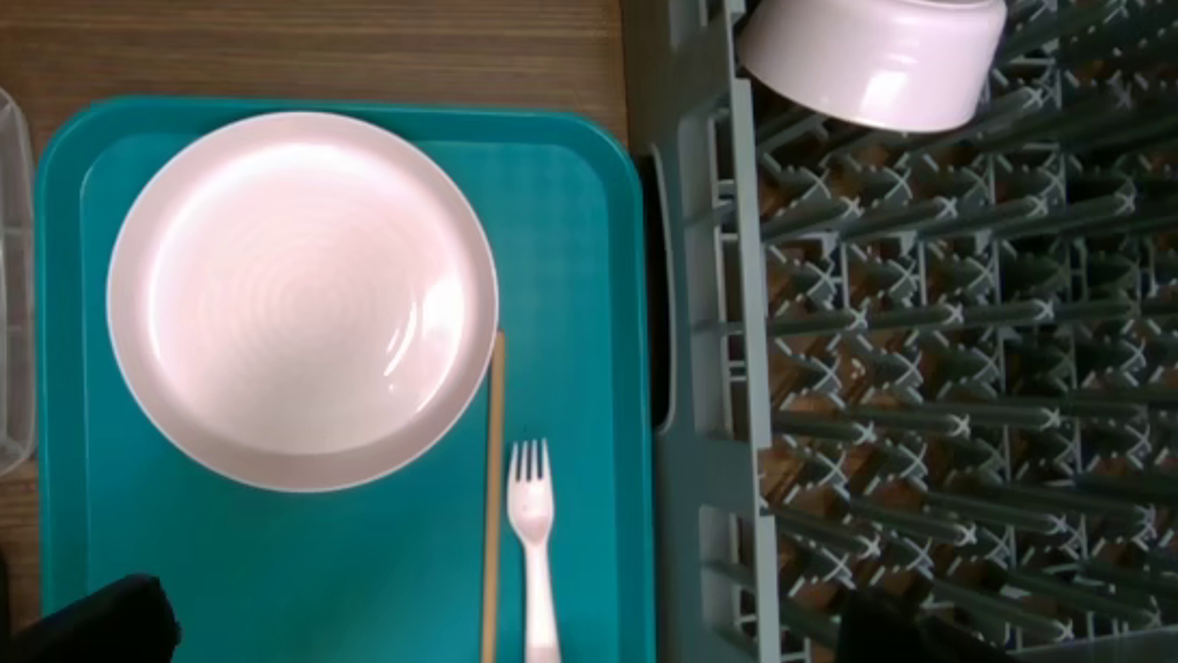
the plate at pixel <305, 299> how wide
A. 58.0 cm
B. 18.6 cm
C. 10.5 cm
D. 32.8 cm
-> B. 18.6 cm
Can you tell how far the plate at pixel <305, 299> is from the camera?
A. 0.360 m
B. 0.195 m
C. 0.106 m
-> A. 0.360 m
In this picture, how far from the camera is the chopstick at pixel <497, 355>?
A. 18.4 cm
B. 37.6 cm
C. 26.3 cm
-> B. 37.6 cm
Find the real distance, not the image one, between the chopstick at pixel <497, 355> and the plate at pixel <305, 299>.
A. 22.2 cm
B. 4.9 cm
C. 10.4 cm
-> C. 10.4 cm
